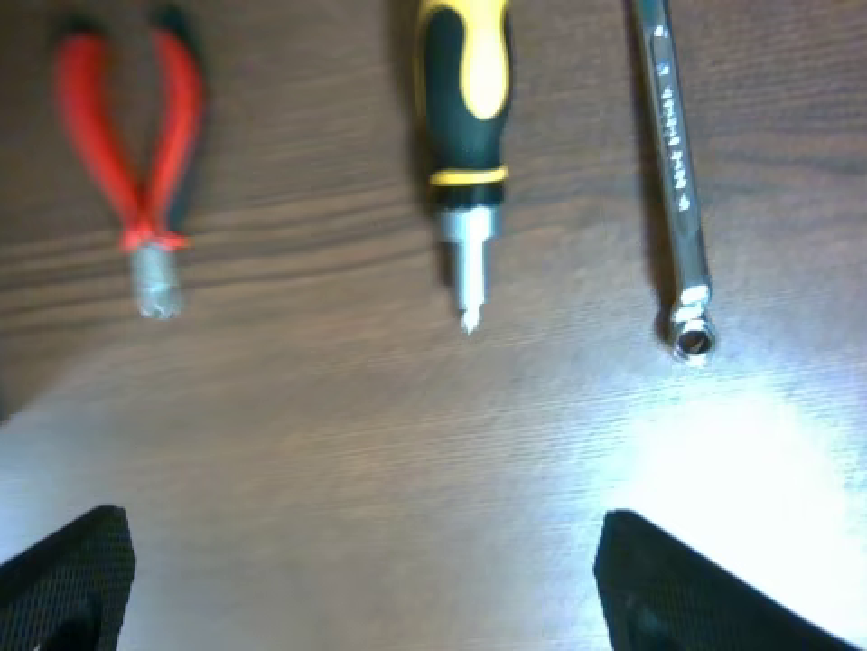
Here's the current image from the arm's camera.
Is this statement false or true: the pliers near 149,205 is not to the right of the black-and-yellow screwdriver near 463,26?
true
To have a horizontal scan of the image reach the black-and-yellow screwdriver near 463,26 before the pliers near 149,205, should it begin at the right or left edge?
right
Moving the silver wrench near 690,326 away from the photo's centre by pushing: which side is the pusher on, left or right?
left
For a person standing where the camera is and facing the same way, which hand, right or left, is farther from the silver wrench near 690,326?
left
